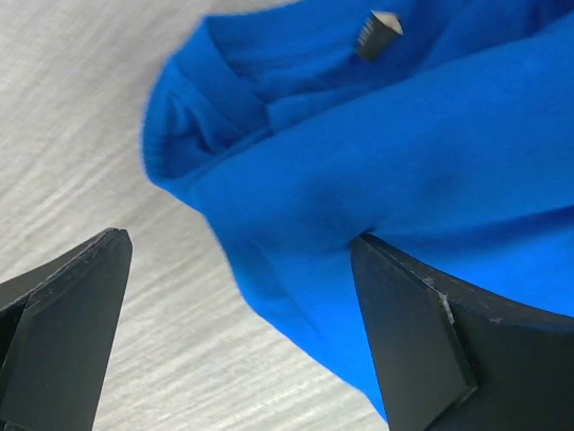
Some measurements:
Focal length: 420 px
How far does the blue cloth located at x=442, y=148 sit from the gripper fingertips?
That's about 0.07 meters.

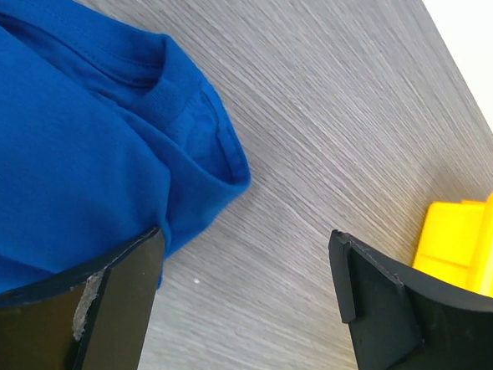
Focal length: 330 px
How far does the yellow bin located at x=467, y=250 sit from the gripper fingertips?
That's about 0.19 meters.

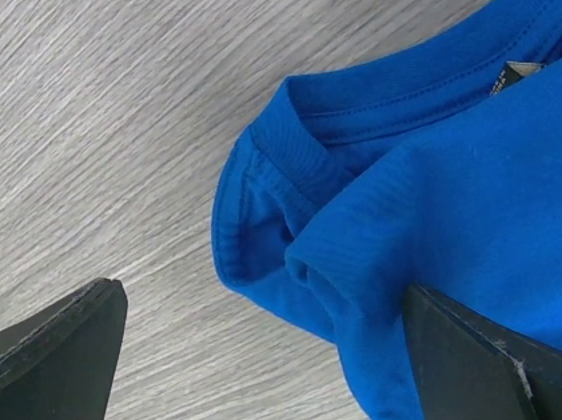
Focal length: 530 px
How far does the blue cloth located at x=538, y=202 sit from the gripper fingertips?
That's about 0.08 meters.

